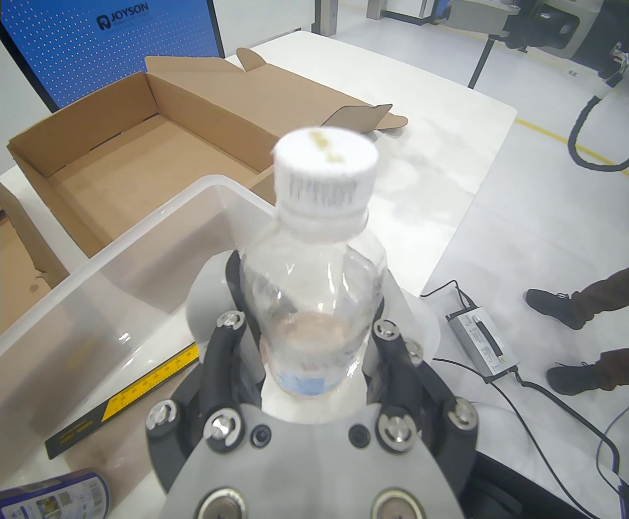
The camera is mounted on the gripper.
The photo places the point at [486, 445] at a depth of 0.497 meters.
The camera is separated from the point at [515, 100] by 2.028 meters.
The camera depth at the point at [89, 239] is 0.235 meters.
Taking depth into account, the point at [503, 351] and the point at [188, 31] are 3.052 meters apart.
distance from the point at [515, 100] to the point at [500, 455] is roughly 2.960 meters
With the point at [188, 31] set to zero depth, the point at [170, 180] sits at -1.499 meters.
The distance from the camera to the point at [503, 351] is 0.861 meters.
